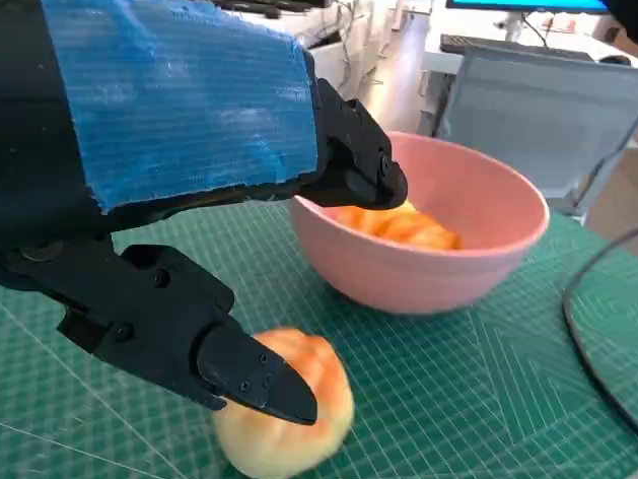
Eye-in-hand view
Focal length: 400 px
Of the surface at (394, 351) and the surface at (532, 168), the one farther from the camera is the surface at (532, 168).
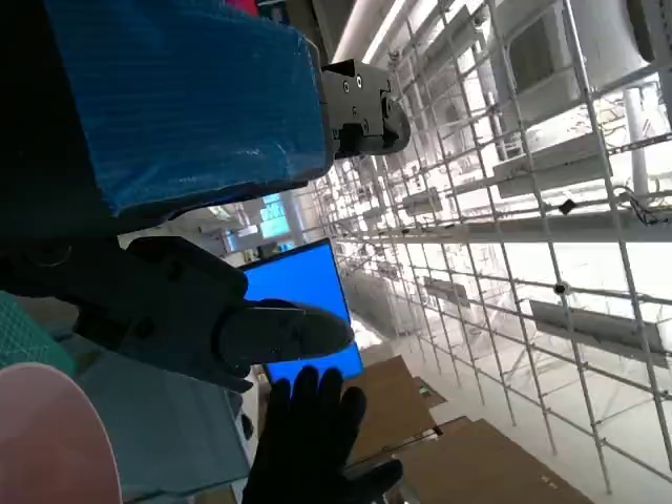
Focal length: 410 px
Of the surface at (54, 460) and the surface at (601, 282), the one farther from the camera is the surface at (601, 282).
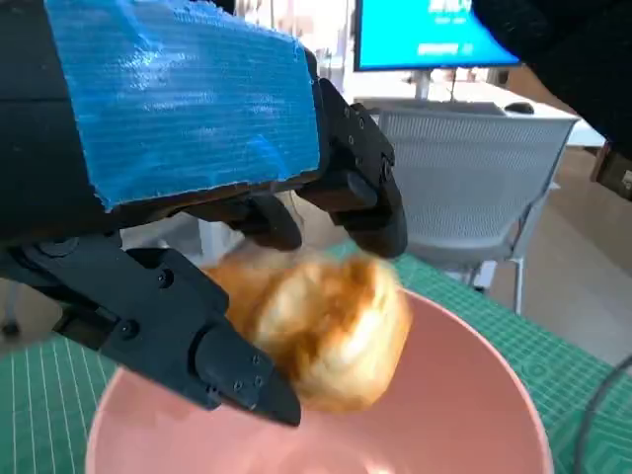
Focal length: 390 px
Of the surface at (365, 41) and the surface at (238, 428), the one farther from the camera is the surface at (365, 41).
